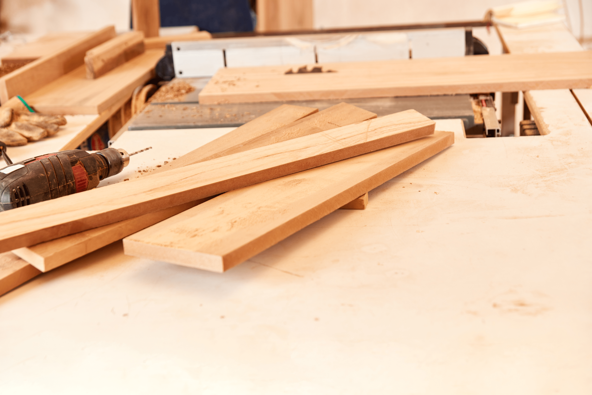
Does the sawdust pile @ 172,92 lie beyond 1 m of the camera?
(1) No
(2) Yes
2
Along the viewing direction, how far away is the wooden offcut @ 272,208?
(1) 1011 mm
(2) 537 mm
1
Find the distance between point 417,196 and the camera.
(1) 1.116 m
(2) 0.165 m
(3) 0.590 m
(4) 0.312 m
1
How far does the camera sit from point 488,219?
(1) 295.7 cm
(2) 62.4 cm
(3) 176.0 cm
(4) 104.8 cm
4
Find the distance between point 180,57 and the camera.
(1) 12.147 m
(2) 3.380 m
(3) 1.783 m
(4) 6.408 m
3
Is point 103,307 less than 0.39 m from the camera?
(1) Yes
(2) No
2
